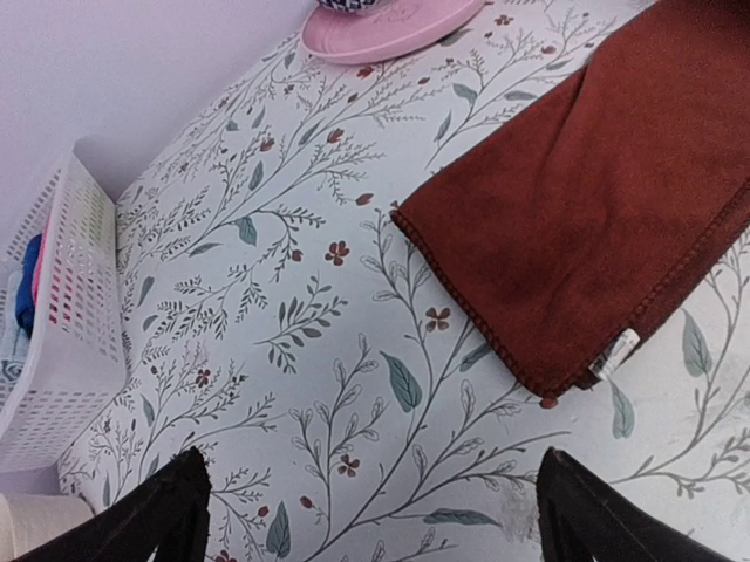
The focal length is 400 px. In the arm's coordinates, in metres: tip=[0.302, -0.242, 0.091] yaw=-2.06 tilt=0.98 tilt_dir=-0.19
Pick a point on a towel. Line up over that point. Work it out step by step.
Towel: at (577, 225)
Going straight down, the gripper lands at: (451, 468)
Error right in the image ≈ 0.074 m
Error up in the image ≈ 0.103 m
Image right, in the arm's axes = (cos(yaw), sin(yaw)) = (cos(-2.06), sin(-2.06)) = (-0.470, -0.883)
Image up, in the arm's axes = (-sin(yaw), cos(yaw)) = (0.883, -0.470)
Move = error right × image right + error up × image up = 0.074 × (-0.470, -0.883) + 0.103 × (0.883, -0.470) = (0.056, -0.114) m
Goal = tip + move = (0.302, -0.242) + (0.056, -0.114) = (0.358, -0.356) m
Length of the move = √(0.056² + (-0.114)²) = 0.127 m
Already lined up (within 0.02 m)? 0.127 ≥ 0.02, so no
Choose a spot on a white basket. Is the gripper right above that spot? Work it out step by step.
White basket: at (74, 374)
Going straight down, the gripper lands at: (451, 468)
Error right in the image ≈ -0.255 m
Error up in the image ≈ 0.044 m
Image right, in the arm's axes = (cos(yaw), sin(yaw)) = (cos(-2.06), sin(-2.06)) = (-0.470, -0.883)
Image up, in the arm's axes = (-sin(yaw), cos(yaw)) = (0.883, -0.470)
Move = error right × image right + error up × image up = -0.255 × (-0.470, -0.883) + 0.044 × (0.883, -0.470) = (0.159, 0.204) m
Goal = tip + move = (0.302, -0.242) + (0.159, 0.204) = (0.461, -0.038) m
Length of the move = √(0.159² + 0.204²) = 0.259 m
Lined up (within 0.02 m)? 0.259 ≥ 0.02, so no
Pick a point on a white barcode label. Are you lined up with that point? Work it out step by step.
White barcode label: at (618, 350)
Going straight down, the gripper lands at: (451, 468)
Error right in the image ≈ 0.079 m
Error up in the image ≈ 0.040 m
Image right, in the arm's axes = (cos(yaw), sin(yaw)) = (cos(-2.06), sin(-2.06)) = (-0.470, -0.883)
Image up, in the arm's axes = (-sin(yaw), cos(yaw)) = (0.883, -0.470)
Move = error right × image right + error up × image up = 0.079 × (-0.470, -0.883) + 0.040 × (0.883, -0.470) = (-0.002, -0.089) m
Goal = tip + move = (0.302, -0.242) + (-0.002, -0.089) = (0.300, -0.331) m
Length of the move = √((-0.002)² + (-0.089)²) = 0.089 m
Lined up (within 0.02 m)? 0.089 ≥ 0.02, so no
